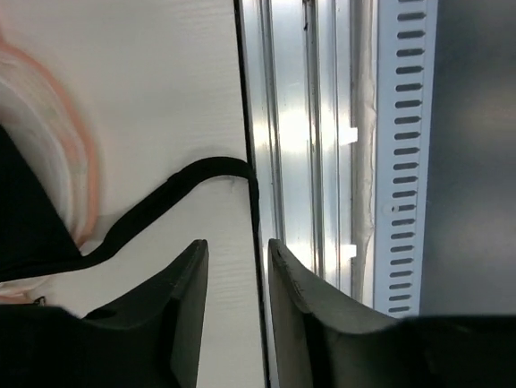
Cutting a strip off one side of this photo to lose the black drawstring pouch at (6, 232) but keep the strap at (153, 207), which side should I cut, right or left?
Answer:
Left.
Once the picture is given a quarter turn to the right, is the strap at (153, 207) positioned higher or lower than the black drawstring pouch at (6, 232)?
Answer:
Lower.
